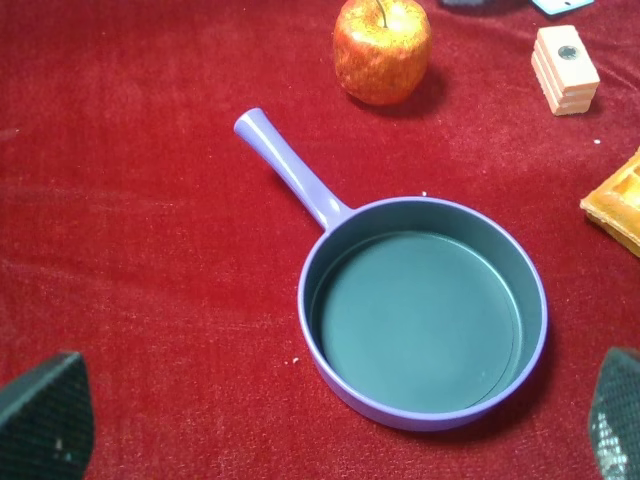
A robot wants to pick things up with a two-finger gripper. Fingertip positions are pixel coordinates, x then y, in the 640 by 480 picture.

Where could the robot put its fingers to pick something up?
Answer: [[286, 265], [398, 322]]

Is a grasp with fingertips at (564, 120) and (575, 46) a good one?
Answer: Yes

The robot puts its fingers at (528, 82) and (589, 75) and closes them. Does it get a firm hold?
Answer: Yes

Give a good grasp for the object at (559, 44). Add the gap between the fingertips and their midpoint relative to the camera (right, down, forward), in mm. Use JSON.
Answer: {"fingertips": [[513, 78], [601, 74]], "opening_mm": 71, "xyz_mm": [185, -134, 488]}

